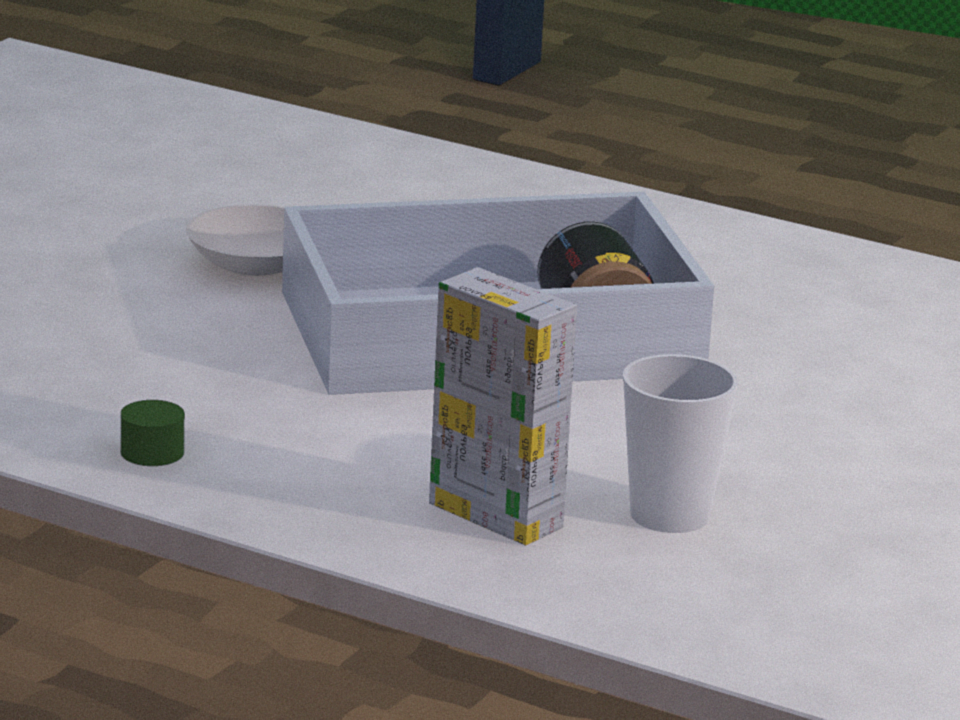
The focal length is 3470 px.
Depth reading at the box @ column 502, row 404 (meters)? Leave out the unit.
2.39

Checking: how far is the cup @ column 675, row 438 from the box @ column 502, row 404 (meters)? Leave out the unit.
0.12

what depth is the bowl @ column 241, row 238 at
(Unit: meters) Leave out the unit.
2.89

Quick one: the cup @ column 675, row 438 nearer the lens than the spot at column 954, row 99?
yes

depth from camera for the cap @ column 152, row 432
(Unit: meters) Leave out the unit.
2.50

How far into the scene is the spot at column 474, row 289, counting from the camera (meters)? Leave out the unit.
2.39

